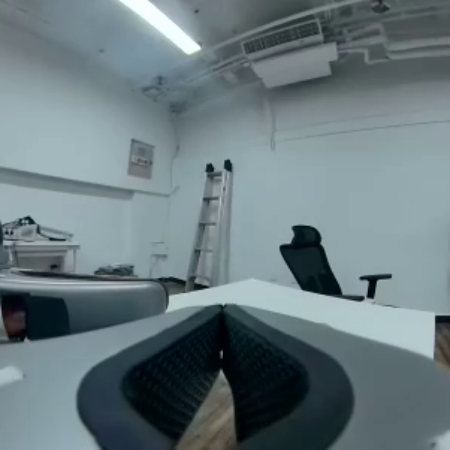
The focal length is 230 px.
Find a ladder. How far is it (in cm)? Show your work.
Pixel: (208, 239)
Edges: (202, 279), (221, 169)
Size in the image = √((221 − 202)² + (279 − 169)²) = 112 px
Actual size ≈ 150.2 cm
Distance = focal length × actual size ÷ size in the image = 230 × 150.2 ÷ 112 = 308.4 cm
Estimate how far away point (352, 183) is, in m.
2.217
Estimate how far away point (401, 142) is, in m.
1.963
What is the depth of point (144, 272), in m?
3.079
